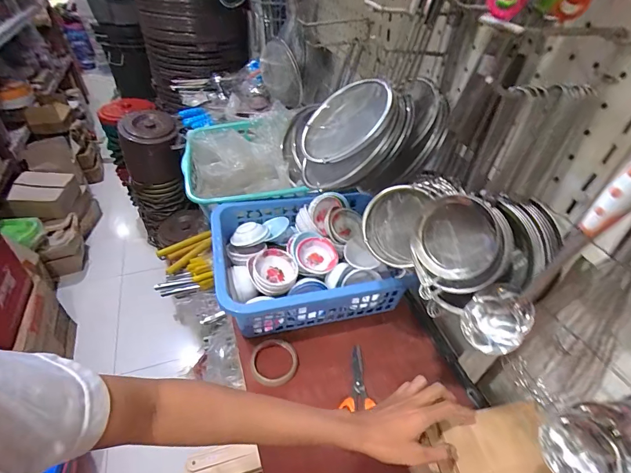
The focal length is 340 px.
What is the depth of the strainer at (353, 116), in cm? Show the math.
Endpoints: (308, 158), (385, 81)
True span ≈ 17.6 cm
Span in the image = √((385 − 308)² + (158 − 81)²) = 109 px
Depth = focal length × true span ÷ span in the image = 340 × 17.6 ÷ 109 = 54.9 cm
